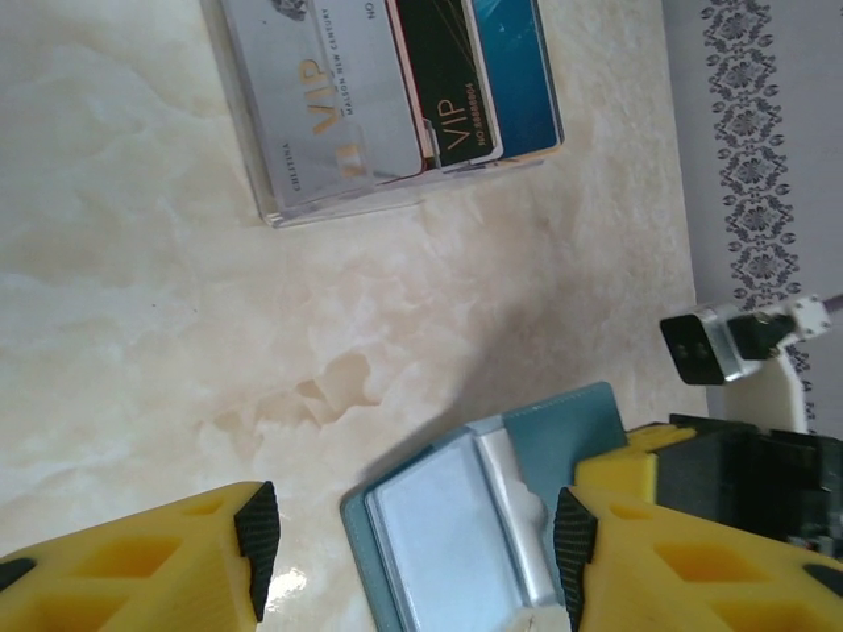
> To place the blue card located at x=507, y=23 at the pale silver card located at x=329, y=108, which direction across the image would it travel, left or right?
left
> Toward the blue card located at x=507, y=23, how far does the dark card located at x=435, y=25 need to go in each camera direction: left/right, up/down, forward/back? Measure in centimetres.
right: 3.2 cm, up: 1.2 cm, forward: 1.9 cm
